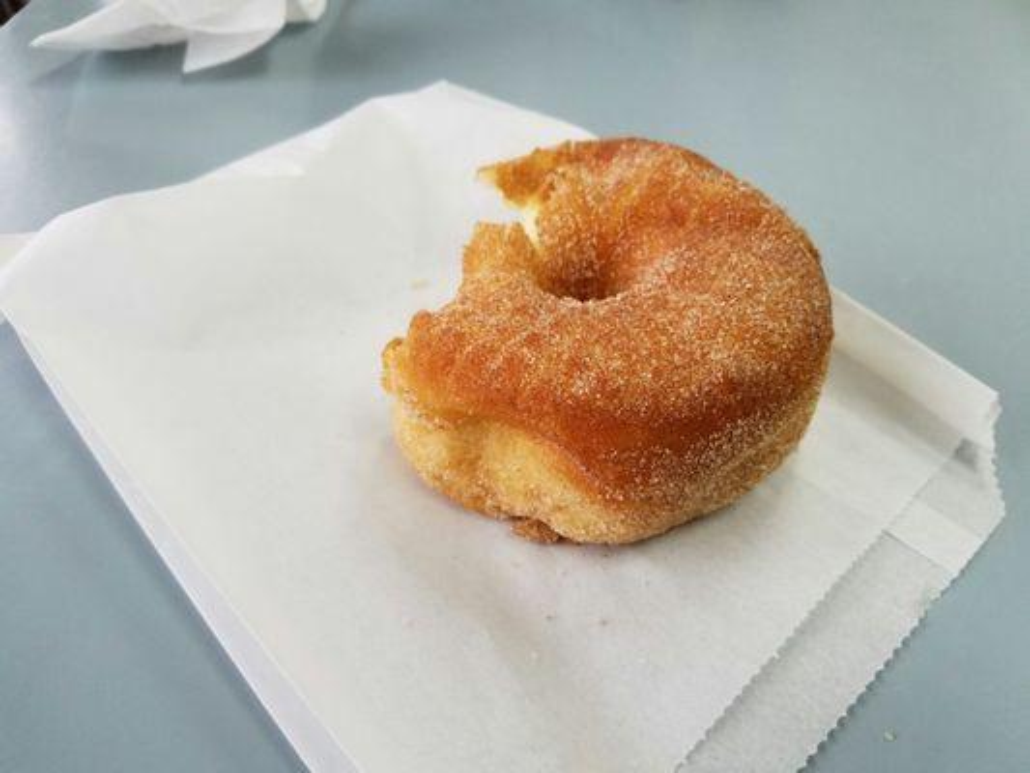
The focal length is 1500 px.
Q1. Before I do anything, I need to know how wide the doughnut at pixel (615,344) is. I need it in cm.
A1. Something like 9.0cm.

